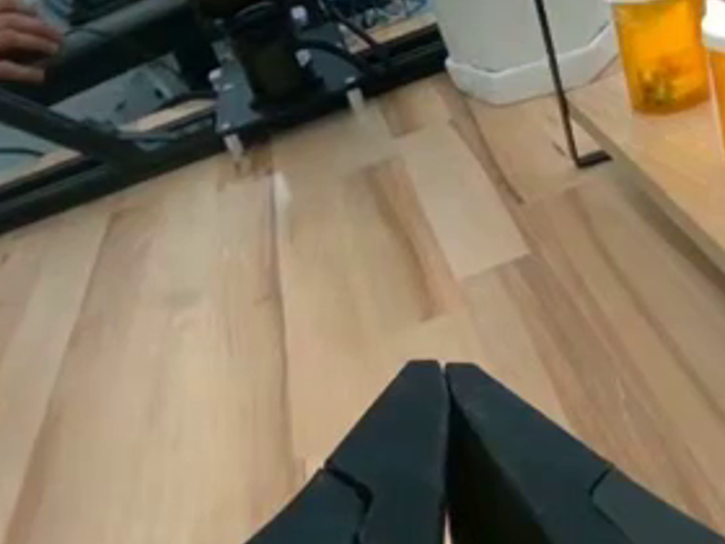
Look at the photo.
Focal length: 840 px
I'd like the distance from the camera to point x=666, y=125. 40.3cm from the camera.
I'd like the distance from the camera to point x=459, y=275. 43.7cm from the camera.
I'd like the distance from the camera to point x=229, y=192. 63.2cm from the camera.
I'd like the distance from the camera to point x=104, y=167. 71.7cm from the camera.
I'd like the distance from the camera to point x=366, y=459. 7.7cm from the camera.
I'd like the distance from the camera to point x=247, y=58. 67.8cm from the camera.
